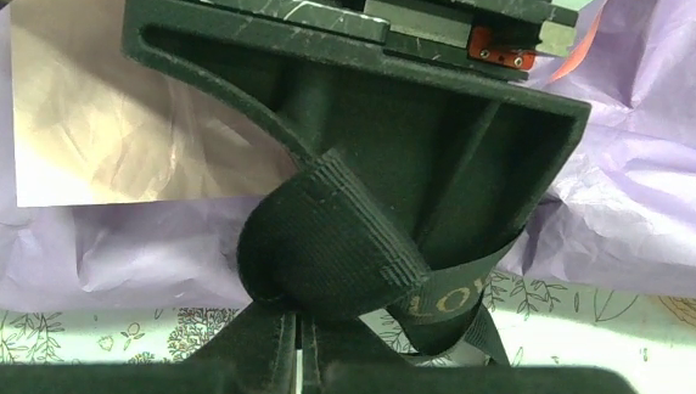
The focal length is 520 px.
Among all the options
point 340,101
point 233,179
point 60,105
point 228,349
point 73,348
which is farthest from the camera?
point 73,348

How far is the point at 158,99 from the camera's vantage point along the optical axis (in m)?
0.16

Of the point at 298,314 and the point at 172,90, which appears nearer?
the point at 298,314

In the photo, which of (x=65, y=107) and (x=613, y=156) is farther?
(x=613, y=156)

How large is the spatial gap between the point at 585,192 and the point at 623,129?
0.127ft

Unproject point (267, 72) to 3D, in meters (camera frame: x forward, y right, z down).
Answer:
(0.108, -0.017, -0.026)

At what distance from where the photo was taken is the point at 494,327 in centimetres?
20.5

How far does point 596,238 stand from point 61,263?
18.1 cm

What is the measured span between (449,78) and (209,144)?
0.288ft

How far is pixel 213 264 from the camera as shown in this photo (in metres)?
0.20

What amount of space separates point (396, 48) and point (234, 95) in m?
0.04

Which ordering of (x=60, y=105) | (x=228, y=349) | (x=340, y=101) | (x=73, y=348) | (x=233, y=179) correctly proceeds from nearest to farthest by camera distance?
(x=228, y=349), (x=340, y=101), (x=60, y=105), (x=233, y=179), (x=73, y=348)

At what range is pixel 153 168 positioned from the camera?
0.517 feet

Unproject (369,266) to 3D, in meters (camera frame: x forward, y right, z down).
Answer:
(0.086, 0.003, 0.011)

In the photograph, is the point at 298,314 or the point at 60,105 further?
the point at 60,105

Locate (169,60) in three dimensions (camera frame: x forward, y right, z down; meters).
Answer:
(0.092, -0.032, -0.025)

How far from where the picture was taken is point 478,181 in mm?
133

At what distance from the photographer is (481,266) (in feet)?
0.46

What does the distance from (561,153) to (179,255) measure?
0.14 meters

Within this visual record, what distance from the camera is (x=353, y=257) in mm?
86

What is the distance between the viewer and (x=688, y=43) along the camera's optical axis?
0.18 m

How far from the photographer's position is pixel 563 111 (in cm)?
11.8

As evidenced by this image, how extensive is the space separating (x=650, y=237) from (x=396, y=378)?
15.3 centimetres
